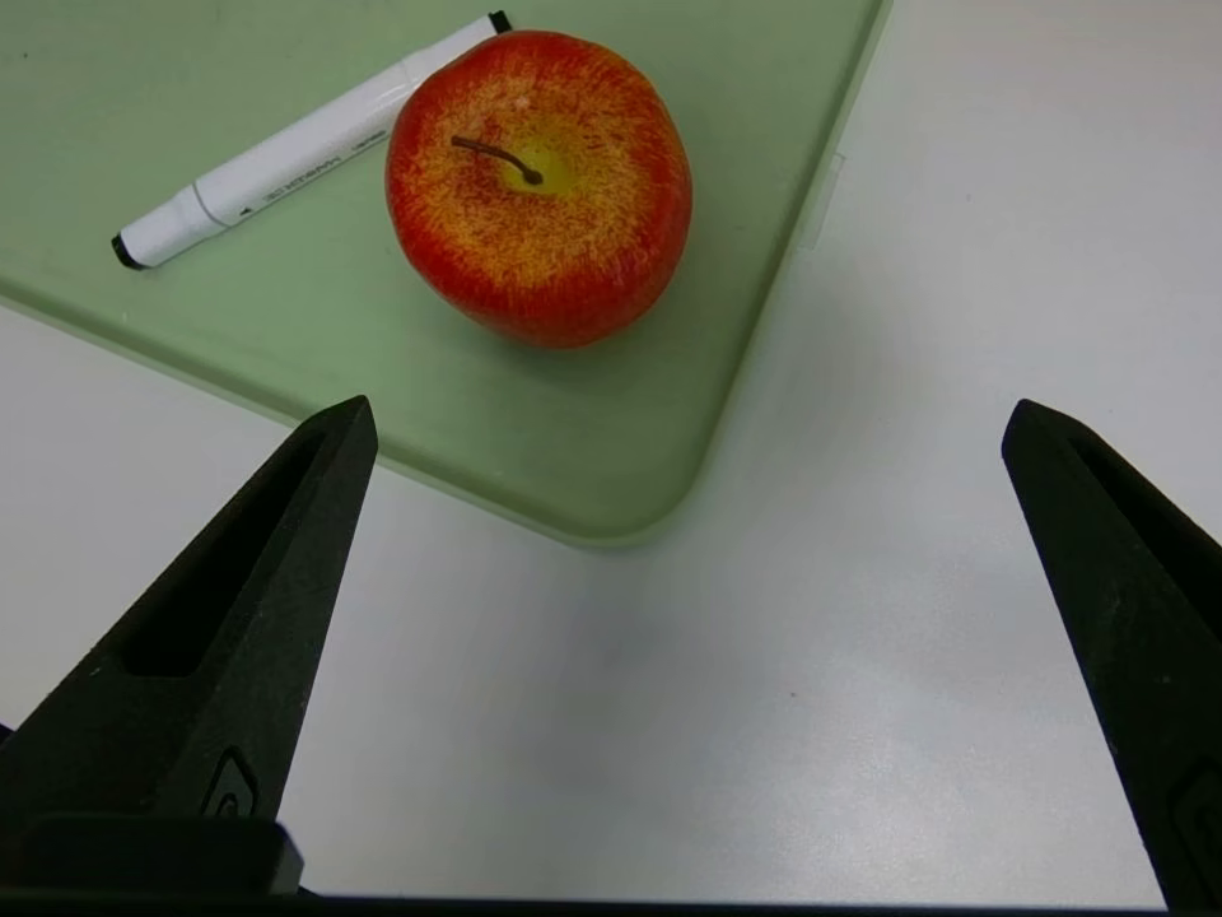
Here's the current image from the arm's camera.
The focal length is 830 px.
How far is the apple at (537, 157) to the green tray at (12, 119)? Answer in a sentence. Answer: The 3D distance between the apple at (537, 157) and the green tray at (12, 119) comes to 0.233 meters.
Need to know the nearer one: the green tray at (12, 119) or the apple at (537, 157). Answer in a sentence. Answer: For the green tray at (12, 119) versus the apple at (537, 157), closer to the camera is the apple.
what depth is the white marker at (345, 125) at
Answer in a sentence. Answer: The depth of the white marker at (345, 125) is 0.263 meters.
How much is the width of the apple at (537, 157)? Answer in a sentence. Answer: The width of the apple at (537, 157) is 0.071 meters.
